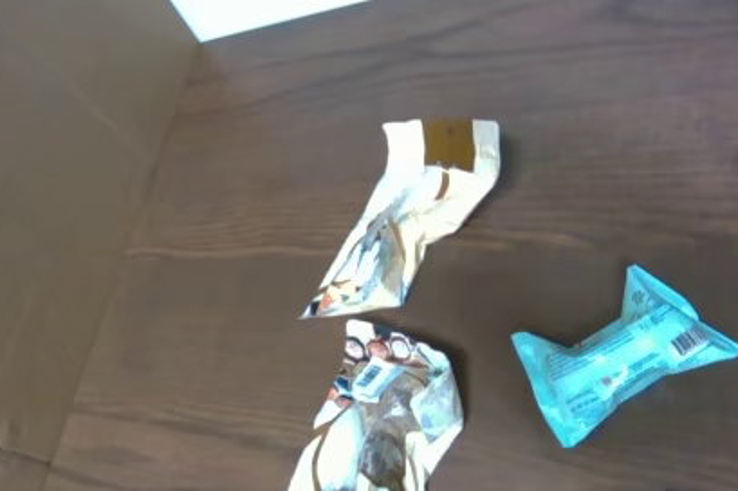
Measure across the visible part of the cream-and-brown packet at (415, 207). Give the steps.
Physical size ≈ 17.7 cm
Endpoints: (373, 308), (453, 120)
Size in the image = √((453 - 373)² + (308 - 120)²) = 204 px
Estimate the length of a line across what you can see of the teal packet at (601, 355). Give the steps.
Physical size ≈ 11.3 cm
Endpoints: (535, 392), (692, 306)
Size in the image = √((692 - 535)² + (392 - 306)²) = 179 px
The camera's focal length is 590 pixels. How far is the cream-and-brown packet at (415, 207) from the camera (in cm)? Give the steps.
Depth = focal length · physical size / size in the image = 590 · 17.7 / 204 = 51.2 cm
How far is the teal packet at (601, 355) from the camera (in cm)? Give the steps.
Depth = focal length · physical size / size in the image = 590 · 11.3 / 179 = 37.2 cm
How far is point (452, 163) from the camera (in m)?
0.493
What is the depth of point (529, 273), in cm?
47.4
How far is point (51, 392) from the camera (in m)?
0.627
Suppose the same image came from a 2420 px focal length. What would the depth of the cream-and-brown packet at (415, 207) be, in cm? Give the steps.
Depth = focal length · physical size / size in the image = 2420 · 17.7 / 204 = 210.0 cm
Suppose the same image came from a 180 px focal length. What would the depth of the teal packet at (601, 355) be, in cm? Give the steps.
Depth = focal length · physical size / size in the image = 180 · 11.3 / 179 = 11.4 cm
